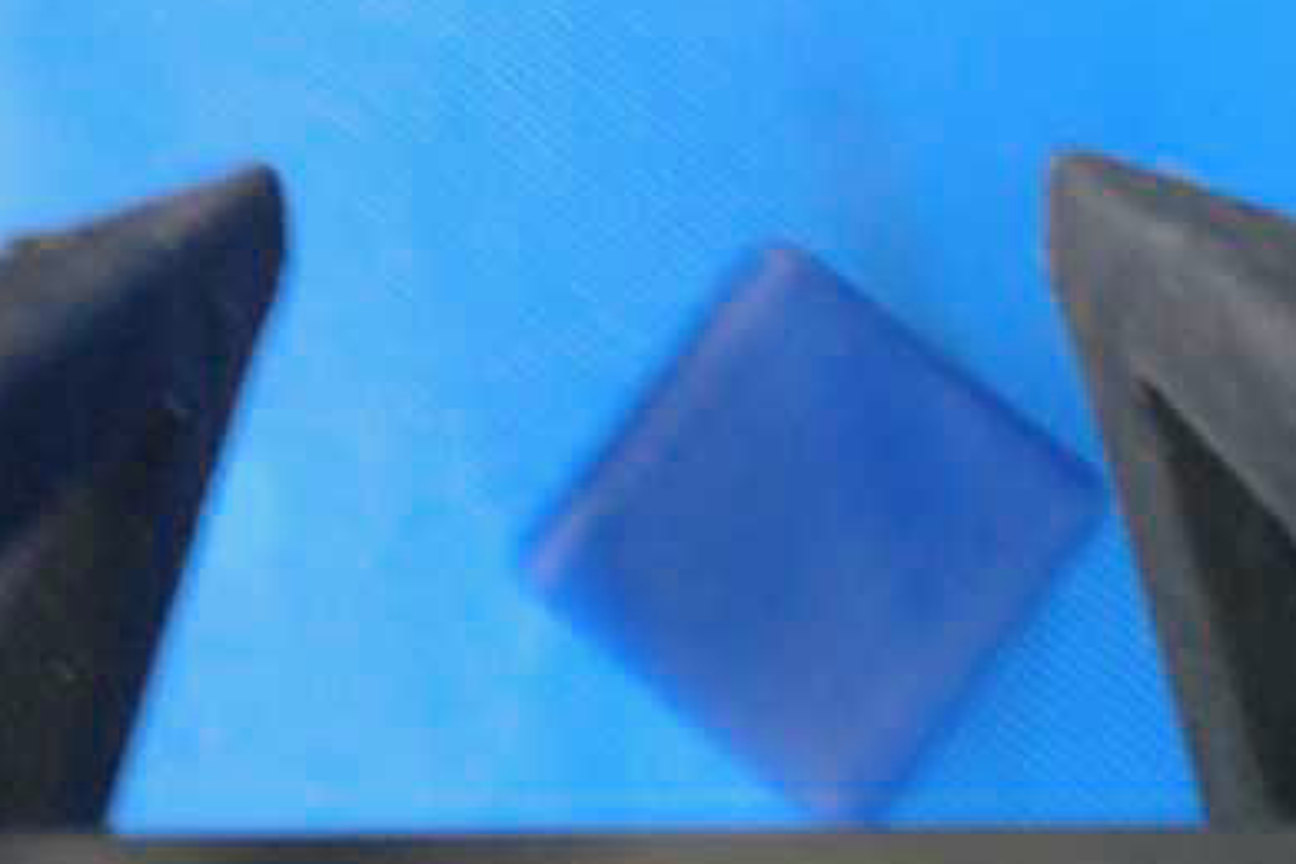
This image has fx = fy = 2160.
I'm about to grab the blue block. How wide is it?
~1.4 inches
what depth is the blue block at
~7.0 inches
